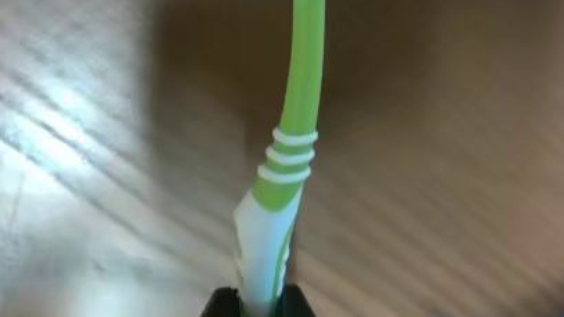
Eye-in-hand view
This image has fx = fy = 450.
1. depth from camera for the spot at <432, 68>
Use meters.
0.130 meters
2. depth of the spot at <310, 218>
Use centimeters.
14.0 centimeters
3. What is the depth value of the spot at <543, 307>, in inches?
6.8 inches
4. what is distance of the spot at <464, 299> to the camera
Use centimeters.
16.4 centimeters
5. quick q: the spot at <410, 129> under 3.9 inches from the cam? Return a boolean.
False
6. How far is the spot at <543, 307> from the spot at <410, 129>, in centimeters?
9.4 centimeters
